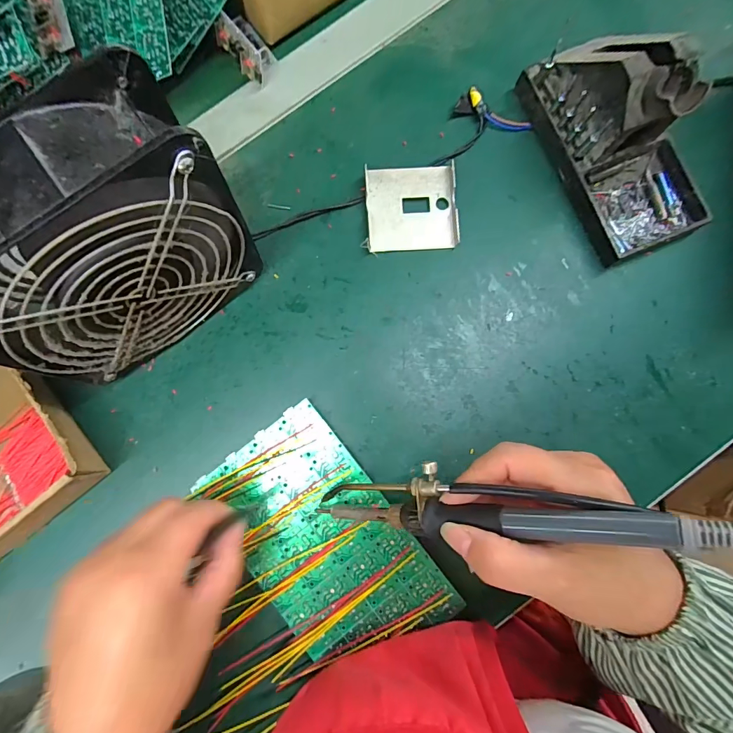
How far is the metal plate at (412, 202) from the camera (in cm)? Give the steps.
Edges: (365, 208), (457, 208)
Actual size: about 7.1 cm
Apparent size = 457 - 365 = 92 px
Focal length: about 410 px
Distance = focal length * actual size / apparent size = 410 * 7.1 / 92 = 31.6 cm
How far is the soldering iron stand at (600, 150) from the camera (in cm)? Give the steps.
Edges: (590, 40), (683, 236)
Actual size: about 15.0 cm
Apparent size = sqrt((683 - 590)^2 + (236 - 40)^2) = 217 px
Distance = focal length * actual size / apparent size = 410 * 15.0 / 217 = 28.3 cm
